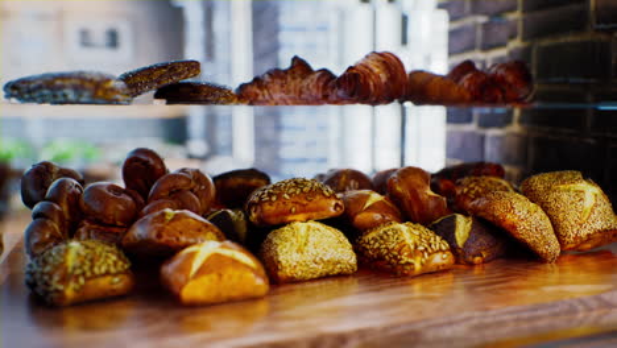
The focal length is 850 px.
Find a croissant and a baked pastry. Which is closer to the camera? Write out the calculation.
Croissant: pixel (289, 86), depth ≈ 97.9 cm
Baked pastry: pixel (214, 274), depth ≈ 74.6 cm
Depths: 74.6 < 97.9
Closer to the camera: baked pastry
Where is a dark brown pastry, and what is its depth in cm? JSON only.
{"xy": [79, 273], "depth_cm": 74.1}
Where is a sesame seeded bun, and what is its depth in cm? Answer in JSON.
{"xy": [293, 202], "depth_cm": 84.4}
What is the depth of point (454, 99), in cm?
103.5
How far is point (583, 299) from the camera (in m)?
0.784
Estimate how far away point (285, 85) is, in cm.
98.0
